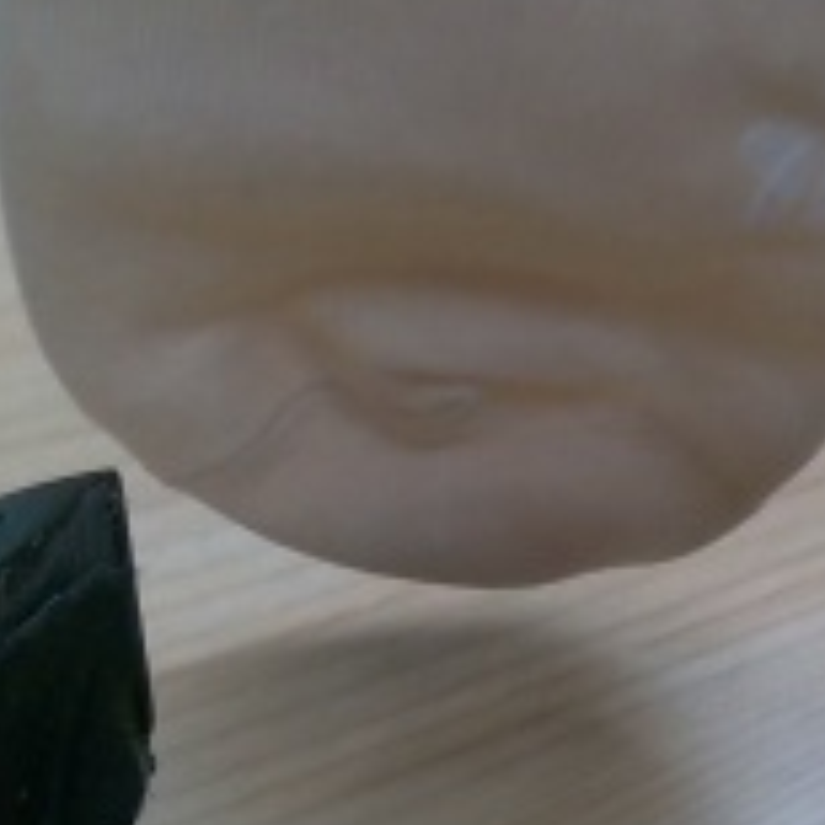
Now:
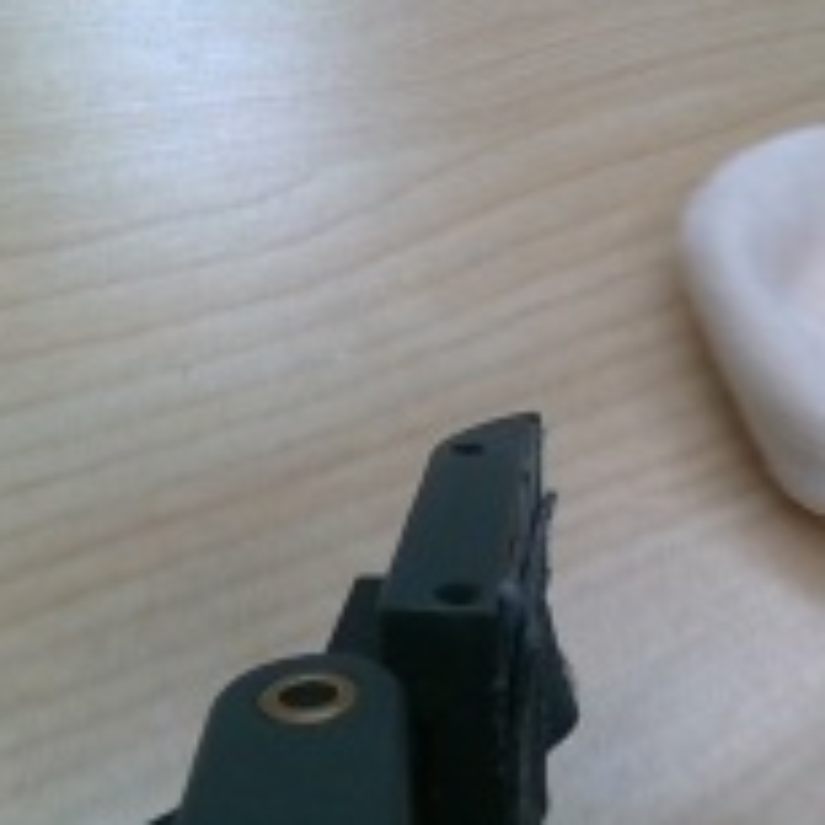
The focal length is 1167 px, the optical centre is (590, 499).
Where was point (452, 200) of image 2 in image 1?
hidden
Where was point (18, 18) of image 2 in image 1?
hidden
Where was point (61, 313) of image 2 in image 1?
hidden
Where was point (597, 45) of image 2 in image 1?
hidden
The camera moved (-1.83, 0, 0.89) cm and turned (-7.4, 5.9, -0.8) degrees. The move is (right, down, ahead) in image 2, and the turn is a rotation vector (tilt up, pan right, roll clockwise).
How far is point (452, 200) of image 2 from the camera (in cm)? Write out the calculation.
Match in image 1: hidden, so can't triangulate
Estimated depth: about 17.4 cm
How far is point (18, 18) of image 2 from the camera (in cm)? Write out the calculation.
Match in image 1: hidden, so can't triangulate
Estimated depth: about 18.2 cm
